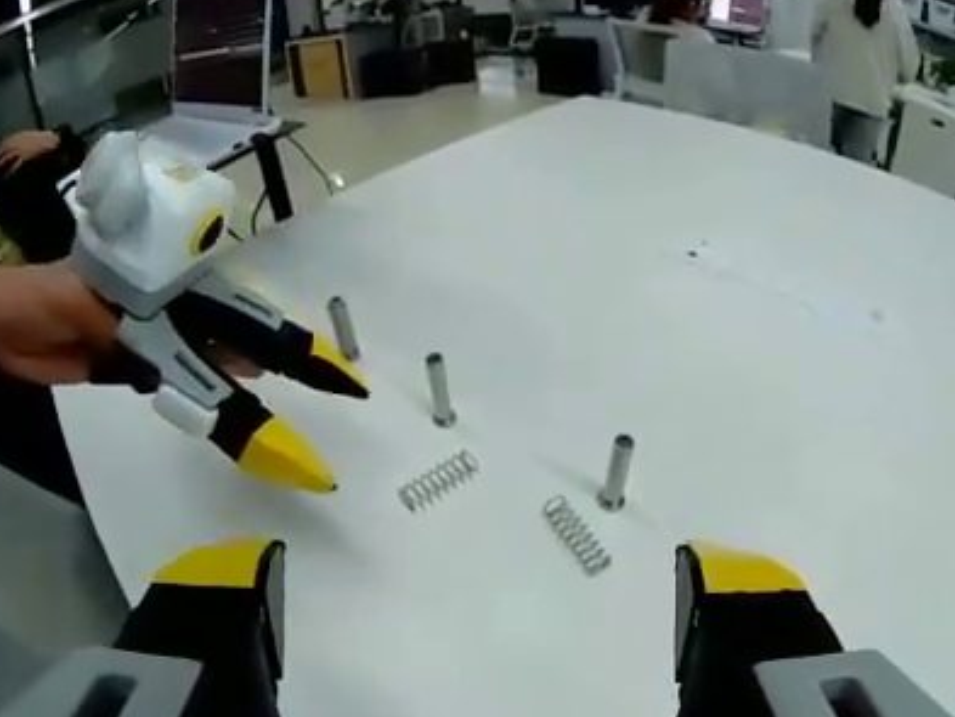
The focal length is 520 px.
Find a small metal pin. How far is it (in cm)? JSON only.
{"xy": [613, 492], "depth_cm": 28.6}
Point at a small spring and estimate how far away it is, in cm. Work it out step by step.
Position in the image: (458, 467)
Edge pixels: (405, 502), (475, 458)
Apparent size = sqrt((475 - 405)^2 + (502 - 458)^2) = 83 px
Physical size ≈ 5.5 cm
Depth = focal length * physical size / apparent size = 520 * 5.5 / 83 = 34.5 cm
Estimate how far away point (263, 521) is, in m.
0.301
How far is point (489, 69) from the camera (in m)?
4.995
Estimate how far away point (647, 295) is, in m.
0.467
